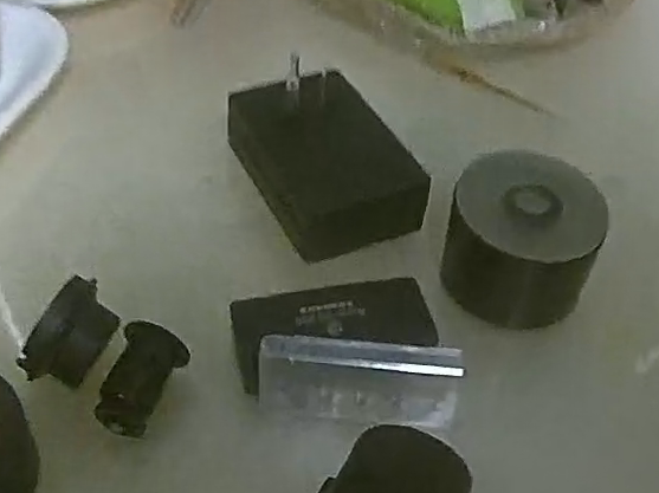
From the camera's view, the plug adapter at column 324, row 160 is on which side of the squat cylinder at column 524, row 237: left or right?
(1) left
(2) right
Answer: 1
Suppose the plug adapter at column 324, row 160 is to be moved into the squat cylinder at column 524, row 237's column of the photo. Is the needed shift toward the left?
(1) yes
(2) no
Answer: 2
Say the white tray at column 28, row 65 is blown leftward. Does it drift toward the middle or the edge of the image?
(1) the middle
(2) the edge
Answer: 2
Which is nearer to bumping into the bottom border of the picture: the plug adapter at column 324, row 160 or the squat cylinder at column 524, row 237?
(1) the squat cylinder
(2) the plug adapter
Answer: 1
